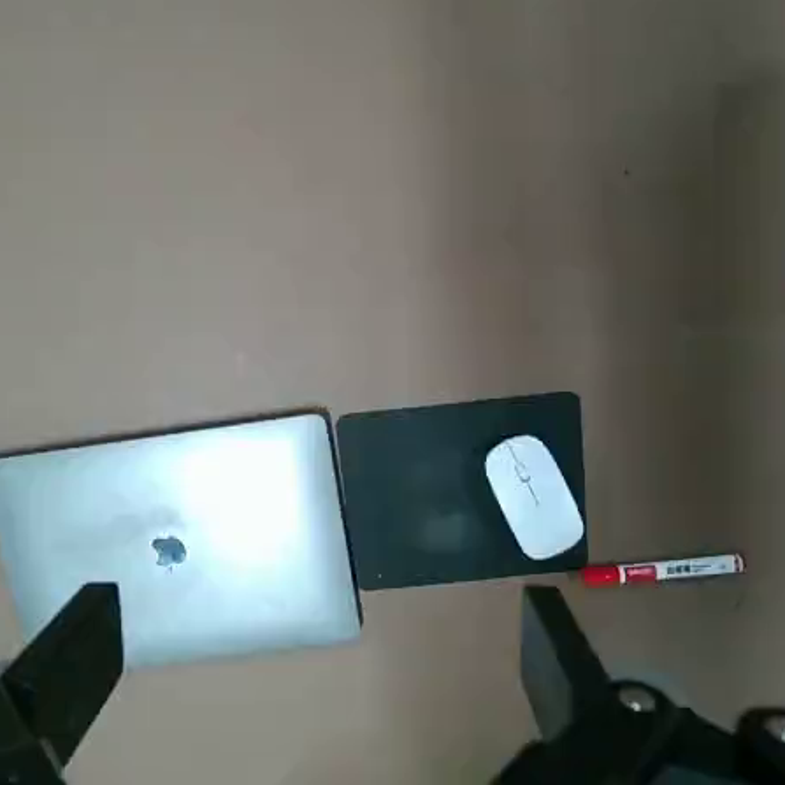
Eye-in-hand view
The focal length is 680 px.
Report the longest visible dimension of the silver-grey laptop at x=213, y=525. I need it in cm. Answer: 30.1 centimetres end to end.
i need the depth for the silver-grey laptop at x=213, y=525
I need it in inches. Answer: 23.2 inches, roughly.
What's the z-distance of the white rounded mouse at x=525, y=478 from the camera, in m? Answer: That's 0.566 metres.
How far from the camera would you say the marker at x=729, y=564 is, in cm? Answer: 59.4 centimetres, roughly.
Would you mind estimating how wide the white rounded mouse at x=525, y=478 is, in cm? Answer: Around 5.9 centimetres, I'd say.
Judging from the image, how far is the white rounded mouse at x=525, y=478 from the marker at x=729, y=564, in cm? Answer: Roughly 20.6 centimetres.
